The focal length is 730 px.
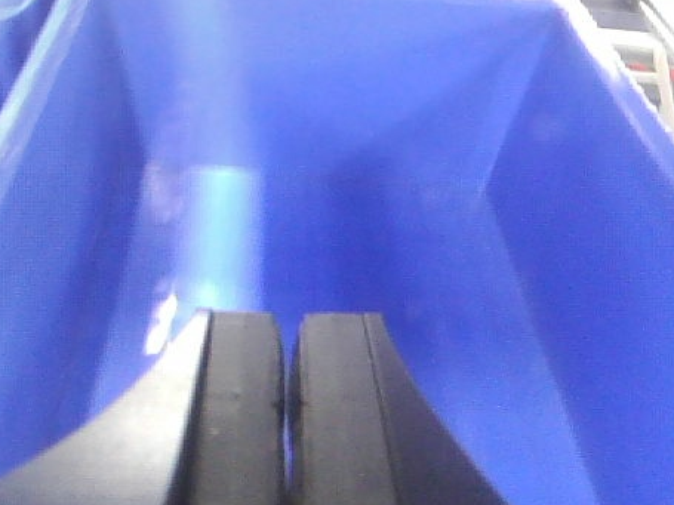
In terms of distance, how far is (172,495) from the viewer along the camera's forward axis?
74 millimetres

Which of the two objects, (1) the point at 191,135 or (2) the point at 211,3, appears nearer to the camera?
(2) the point at 211,3

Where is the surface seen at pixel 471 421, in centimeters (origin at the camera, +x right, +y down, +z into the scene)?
(8.0, 10.0, 46.0)

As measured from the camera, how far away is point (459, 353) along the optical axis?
496 millimetres

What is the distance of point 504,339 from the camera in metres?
0.507

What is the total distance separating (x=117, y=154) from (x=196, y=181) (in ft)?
0.241

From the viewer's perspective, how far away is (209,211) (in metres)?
0.554

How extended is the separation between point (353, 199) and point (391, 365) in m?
0.485

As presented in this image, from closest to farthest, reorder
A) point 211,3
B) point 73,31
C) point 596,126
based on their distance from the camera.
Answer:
1. point 73,31
2. point 596,126
3. point 211,3

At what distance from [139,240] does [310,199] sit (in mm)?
141

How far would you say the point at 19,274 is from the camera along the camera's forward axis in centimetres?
32.6

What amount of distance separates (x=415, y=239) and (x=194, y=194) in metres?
0.175

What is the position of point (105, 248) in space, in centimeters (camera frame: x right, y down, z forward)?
(-16.0, -0.3, 49.5)

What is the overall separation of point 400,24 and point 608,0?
2.116 ft

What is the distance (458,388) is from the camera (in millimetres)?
474

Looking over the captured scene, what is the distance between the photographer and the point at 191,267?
1.675 ft

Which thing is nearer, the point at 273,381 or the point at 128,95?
the point at 273,381

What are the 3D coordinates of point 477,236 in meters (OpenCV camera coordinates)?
(0.108, -0.013, 0.579)

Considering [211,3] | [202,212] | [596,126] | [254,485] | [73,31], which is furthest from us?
[202,212]

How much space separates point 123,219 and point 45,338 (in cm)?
16.9

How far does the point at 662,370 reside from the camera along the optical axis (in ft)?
1.266

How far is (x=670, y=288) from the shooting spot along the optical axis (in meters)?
0.384

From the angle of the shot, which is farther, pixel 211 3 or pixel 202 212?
pixel 202 212
